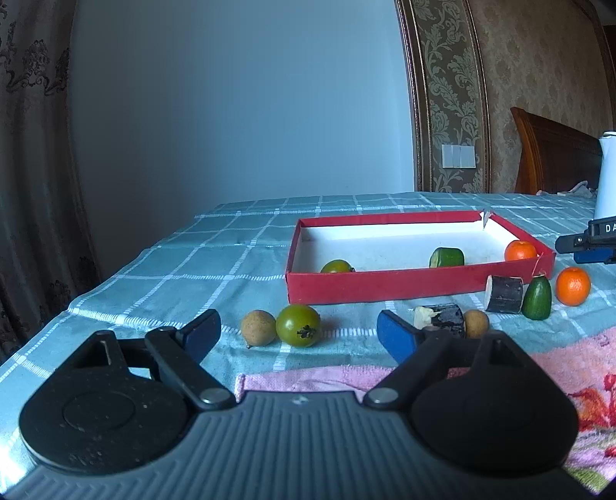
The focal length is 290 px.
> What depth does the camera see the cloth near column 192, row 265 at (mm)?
Looks like 384 mm.
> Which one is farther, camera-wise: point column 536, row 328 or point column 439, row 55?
Point column 439, row 55 lies farther out.
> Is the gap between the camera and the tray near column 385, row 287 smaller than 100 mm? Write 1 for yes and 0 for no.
0
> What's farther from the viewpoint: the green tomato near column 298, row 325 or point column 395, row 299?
Point column 395, row 299 is farther.
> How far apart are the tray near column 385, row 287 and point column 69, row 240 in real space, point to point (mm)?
Approximately 1051 mm.
